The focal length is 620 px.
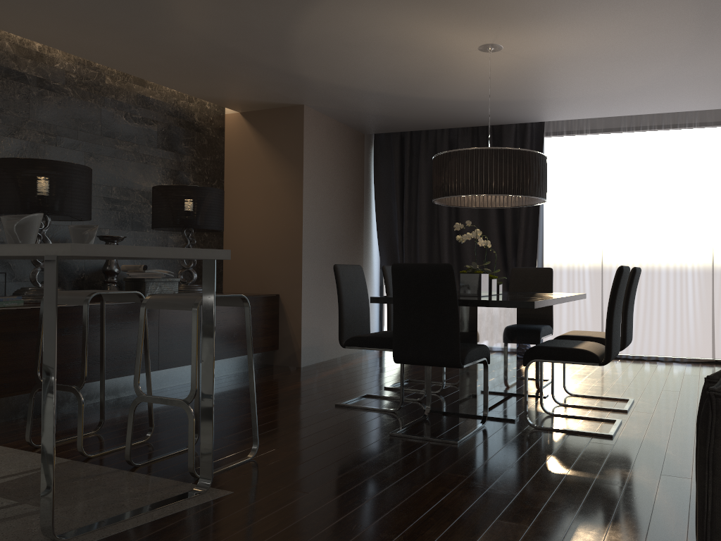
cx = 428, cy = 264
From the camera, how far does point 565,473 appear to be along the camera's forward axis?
2.85m

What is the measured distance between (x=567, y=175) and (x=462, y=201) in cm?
287

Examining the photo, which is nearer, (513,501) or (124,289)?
(513,501)

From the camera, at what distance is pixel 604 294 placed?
6.70 metres

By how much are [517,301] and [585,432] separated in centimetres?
85

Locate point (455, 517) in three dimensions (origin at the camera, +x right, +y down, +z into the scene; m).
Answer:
(0.10, 0.95, 2.32)

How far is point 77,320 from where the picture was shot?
13.3 feet

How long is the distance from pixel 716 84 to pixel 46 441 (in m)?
5.24

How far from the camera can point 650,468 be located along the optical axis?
2.92m

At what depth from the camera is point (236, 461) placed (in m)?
2.94

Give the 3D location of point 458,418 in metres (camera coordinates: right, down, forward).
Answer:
(0.18, 0.97, 3.88)

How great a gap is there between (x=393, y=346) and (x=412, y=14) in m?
2.03

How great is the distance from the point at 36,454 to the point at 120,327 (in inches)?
56.7

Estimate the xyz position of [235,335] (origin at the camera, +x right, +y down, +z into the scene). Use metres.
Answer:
(-1.70, 0.63, 5.43)

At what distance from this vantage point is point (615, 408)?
416cm

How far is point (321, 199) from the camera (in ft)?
20.4

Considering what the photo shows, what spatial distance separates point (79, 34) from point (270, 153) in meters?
2.09

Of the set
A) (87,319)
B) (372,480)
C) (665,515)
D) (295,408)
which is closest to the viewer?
(665,515)

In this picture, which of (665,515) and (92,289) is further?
(92,289)

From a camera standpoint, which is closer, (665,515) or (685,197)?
(665,515)

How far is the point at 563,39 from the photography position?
4190 millimetres

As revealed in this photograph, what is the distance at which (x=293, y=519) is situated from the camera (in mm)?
2284

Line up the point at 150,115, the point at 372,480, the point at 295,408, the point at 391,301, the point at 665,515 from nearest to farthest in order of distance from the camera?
the point at 665,515
the point at 372,480
the point at 391,301
the point at 295,408
the point at 150,115
